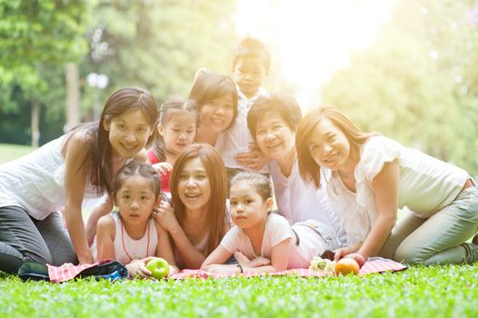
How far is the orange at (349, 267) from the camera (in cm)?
469.5
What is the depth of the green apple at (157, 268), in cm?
473.4
